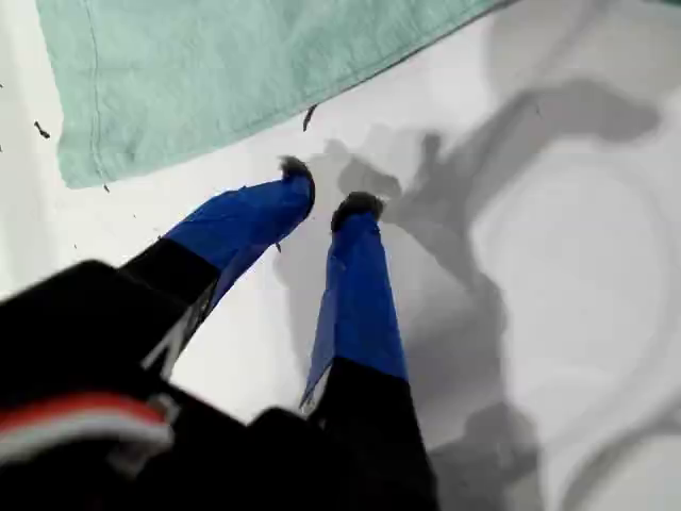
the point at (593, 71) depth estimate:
137 millimetres.
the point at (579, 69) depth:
138 millimetres.
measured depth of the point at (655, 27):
129 millimetres.
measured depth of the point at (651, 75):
132 millimetres.
